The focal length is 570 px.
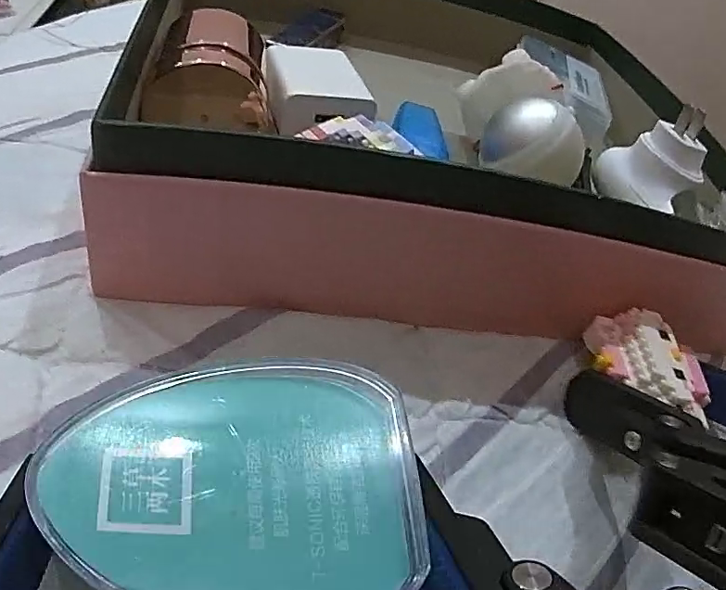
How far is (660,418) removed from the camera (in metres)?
0.142

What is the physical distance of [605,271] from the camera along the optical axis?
177 mm

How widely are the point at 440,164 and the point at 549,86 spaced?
0.129m

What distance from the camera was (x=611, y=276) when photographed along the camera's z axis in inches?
7.06

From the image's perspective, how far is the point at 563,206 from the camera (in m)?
0.158

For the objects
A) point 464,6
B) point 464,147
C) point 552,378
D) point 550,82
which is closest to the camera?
point 552,378

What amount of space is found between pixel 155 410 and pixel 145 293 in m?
0.069

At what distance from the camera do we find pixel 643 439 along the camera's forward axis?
0.141 m

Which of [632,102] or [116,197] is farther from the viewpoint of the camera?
[632,102]

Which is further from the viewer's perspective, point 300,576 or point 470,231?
point 470,231

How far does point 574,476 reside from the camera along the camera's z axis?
0.161m

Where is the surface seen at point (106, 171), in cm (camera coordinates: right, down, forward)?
(-6.2, -3.1, 12.9)

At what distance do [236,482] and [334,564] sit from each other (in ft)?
0.072

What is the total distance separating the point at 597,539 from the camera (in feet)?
0.485

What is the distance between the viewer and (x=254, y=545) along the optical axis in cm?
8.5

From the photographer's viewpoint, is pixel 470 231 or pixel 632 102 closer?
pixel 470 231

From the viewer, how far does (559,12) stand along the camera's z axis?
13.50 inches

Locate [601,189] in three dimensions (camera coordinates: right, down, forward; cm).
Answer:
(11.6, -4.9, 25.5)

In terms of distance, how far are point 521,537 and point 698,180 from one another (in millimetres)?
182

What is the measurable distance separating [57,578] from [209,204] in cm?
9.7

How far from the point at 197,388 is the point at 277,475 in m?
0.023

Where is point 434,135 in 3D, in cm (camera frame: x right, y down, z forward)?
(3.1, -6.4, 22.9)

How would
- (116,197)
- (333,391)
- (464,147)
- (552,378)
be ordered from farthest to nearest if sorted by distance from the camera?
(464,147) → (552,378) → (116,197) → (333,391)
